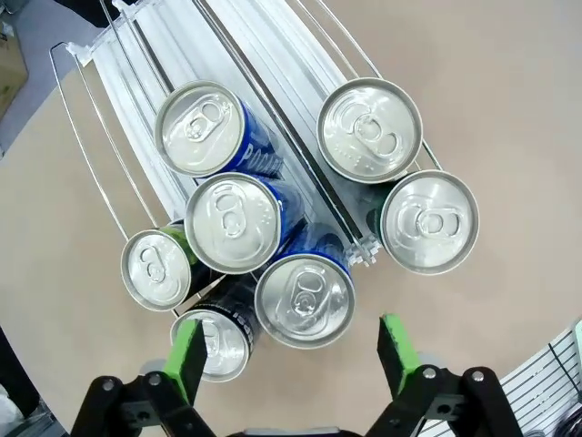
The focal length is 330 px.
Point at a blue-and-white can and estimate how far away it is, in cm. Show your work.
Location: (241, 216)
Edges: (197, 187), (279, 247)
Size in the image = sqrt((279 - 197)^2 + (247 - 187)^2) = 102 px
Physical size: about 5.2 cm
Distance from the camera = focal length * physical size / size in the image = 330 * 5.2 / 102 = 16.8 cm
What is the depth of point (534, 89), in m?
0.256
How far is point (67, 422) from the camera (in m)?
0.385
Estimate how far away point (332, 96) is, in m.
0.152
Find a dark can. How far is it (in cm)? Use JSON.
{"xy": [225, 311], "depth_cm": 18.9}
